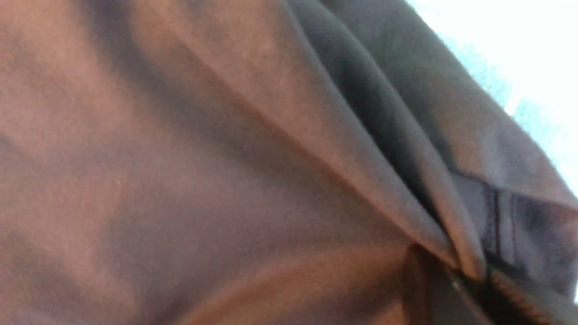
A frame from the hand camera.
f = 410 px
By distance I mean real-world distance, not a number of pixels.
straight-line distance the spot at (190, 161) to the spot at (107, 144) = 2.7 centimetres.
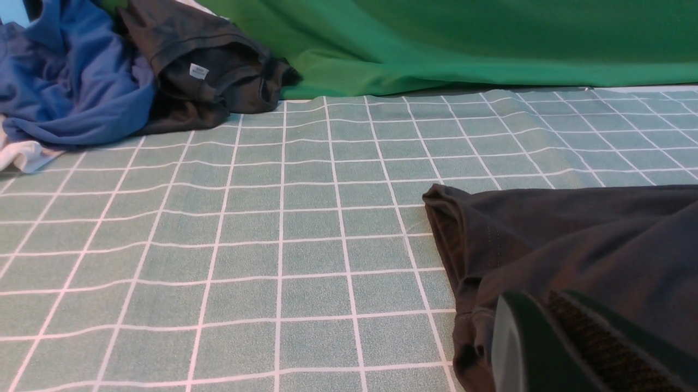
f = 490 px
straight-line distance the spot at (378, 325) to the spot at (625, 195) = 24.8 centimetres.
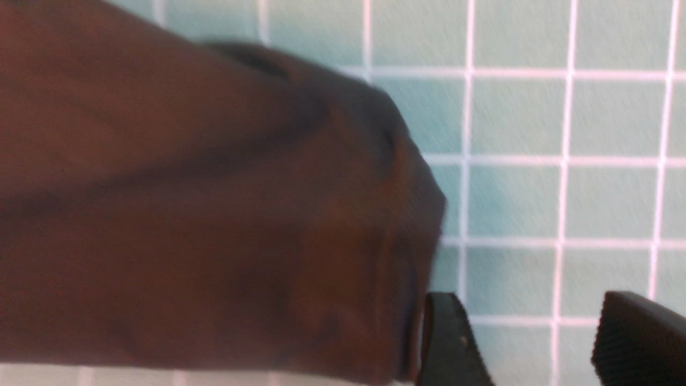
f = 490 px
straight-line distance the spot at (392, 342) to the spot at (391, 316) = 1.3 centimetres.
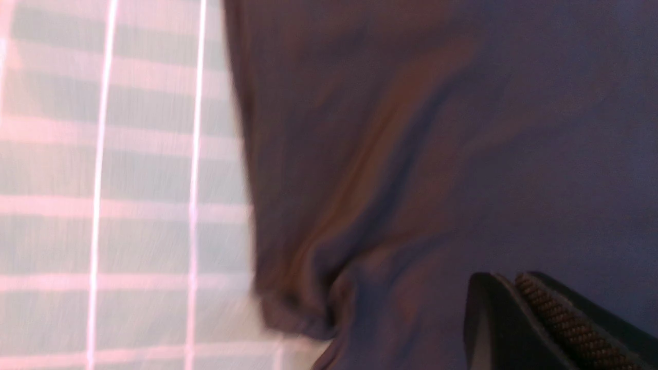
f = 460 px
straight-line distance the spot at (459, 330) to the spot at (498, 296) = 23.2 centimetres.
